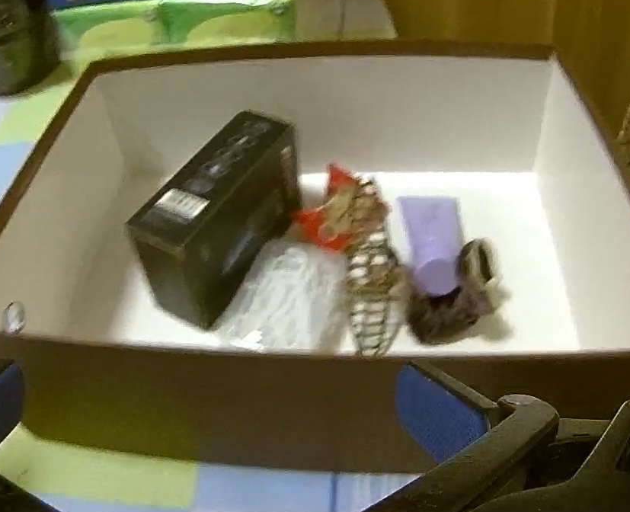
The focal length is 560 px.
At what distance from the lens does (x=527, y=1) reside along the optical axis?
71.1 centimetres

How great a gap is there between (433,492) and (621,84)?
943 millimetres

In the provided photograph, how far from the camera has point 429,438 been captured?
0.12 metres

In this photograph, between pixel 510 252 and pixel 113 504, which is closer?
pixel 113 504

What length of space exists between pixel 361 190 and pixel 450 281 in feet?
0.36

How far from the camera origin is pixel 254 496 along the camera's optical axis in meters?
0.29

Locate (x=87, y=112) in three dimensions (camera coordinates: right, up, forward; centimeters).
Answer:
(-16.0, 10.3, 37.6)

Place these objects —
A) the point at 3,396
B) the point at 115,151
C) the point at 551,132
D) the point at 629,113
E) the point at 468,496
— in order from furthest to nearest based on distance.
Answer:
the point at 629,113, the point at 115,151, the point at 551,132, the point at 3,396, the point at 468,496

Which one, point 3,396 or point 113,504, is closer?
point 3,396

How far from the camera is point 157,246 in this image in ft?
1.01

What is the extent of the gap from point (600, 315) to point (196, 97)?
1.030ft

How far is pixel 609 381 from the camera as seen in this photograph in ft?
0.69

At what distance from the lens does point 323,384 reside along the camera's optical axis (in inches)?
8.79

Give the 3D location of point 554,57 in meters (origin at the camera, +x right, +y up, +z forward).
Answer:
(0.174, 0.134, 0.360)

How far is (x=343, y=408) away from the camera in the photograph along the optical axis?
237 mm

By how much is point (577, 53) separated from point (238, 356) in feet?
2.59

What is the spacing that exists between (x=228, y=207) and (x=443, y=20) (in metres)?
0.55

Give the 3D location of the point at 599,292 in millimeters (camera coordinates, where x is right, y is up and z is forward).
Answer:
(170, -22, 308)

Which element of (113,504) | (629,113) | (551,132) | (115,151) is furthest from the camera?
(629,113)

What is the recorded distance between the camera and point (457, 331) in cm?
34.2

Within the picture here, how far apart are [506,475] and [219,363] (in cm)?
15.7

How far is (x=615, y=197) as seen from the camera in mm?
285

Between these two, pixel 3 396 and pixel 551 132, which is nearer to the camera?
pixel 3 396
